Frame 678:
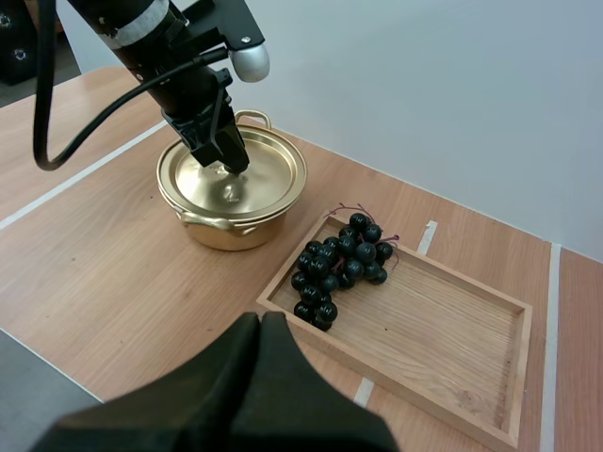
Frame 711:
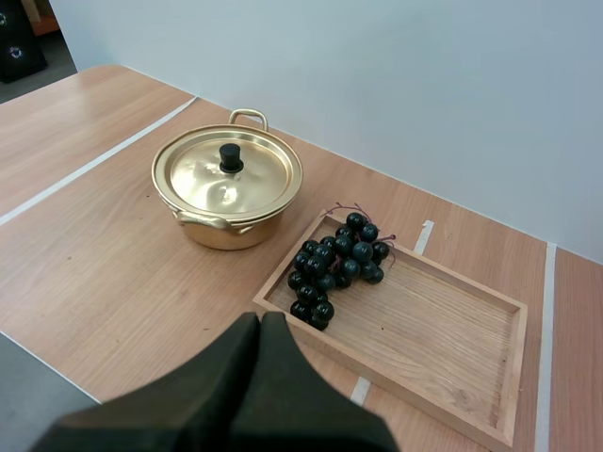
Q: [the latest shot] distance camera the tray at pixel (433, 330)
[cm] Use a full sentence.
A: The estimated depth of the tray at pixel (433, 330) from the camera is 38.7 centimeters.
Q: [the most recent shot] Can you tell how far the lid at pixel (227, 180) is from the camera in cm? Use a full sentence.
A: From the lens, the lid at pixel (227, 180) is about 40.5 centimeters away.
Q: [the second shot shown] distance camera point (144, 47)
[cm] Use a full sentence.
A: The z-distance from the camera to point (144, 47) is 63.7 centimeters.
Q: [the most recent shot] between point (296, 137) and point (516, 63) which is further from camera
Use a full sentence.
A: Measured from the camera, the farther of point (296, 137) and point (516, 63) is point (296, 137).
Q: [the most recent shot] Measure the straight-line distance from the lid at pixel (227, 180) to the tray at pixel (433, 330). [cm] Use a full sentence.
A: The distance from the lid at pixel (227, 180) to the tray at pixel (433, 330) is 27.6 centimeters.
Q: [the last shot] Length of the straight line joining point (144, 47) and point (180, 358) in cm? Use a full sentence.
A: The vector from point (144, 47) to point (180, 358) has a length of 55.6 centimeters.
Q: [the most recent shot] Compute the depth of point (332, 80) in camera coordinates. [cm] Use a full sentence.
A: The distance from the camera to point (332, 80) is 51.1 centimeters.
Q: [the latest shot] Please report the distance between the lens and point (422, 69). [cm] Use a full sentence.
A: The range from the camera to point (422, 69) is 44.4 centimeters.
